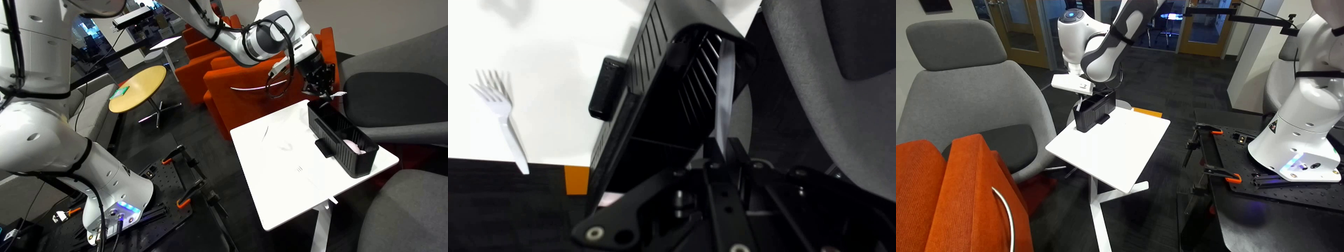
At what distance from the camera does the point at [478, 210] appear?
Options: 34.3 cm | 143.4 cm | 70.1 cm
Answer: 143.4 cm
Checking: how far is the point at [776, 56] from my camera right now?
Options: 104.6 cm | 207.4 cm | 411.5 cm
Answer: 104.6 cm
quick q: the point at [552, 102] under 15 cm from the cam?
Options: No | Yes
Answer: No
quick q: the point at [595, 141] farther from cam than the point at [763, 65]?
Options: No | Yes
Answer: No
